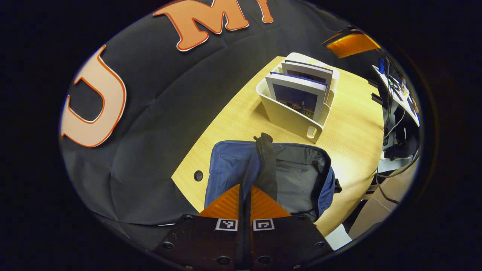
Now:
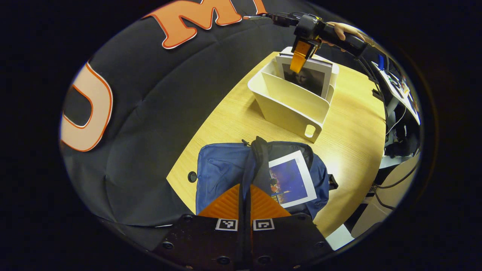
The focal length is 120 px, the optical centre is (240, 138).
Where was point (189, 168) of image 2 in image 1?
[196, 167]
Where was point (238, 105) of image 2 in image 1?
[244, 108]
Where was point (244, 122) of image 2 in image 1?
[249, 123]
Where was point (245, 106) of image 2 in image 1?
[251, 109]
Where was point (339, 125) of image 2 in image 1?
[339, 127]
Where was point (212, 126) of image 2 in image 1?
[218, 127]
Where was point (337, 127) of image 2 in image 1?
[337, 128]
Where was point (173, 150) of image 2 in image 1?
[180, 149]
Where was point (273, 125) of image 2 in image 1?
[276, 127]
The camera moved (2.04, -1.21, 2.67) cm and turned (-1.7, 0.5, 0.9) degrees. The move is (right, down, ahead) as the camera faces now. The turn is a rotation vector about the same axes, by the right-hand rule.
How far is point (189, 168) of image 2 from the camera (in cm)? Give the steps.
In image 1: (196, 167)
Lens distortion: too large to triangulate
Depth ≈ 51.3 cm
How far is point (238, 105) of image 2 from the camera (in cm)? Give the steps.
In image 1: (244, 108)
Lens distortion: too large to triangulate
Depth ≈ 54.1 cm
